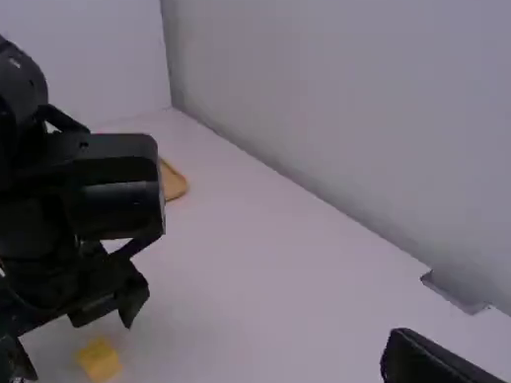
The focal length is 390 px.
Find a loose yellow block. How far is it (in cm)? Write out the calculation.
Pixel: (98, 359)
Opposite edges: (88, 343), (111, 378)
Size in the image = √((111 − 88)² + (378 − 343)²) = 42 px
Physical size ≈ 4.3 cm
Distance = focal length × physical size / size in the image = 390 × 4.3 / 42 = 39.9 cm
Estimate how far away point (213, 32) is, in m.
0.755
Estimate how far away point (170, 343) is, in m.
0.402
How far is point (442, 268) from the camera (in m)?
0.477
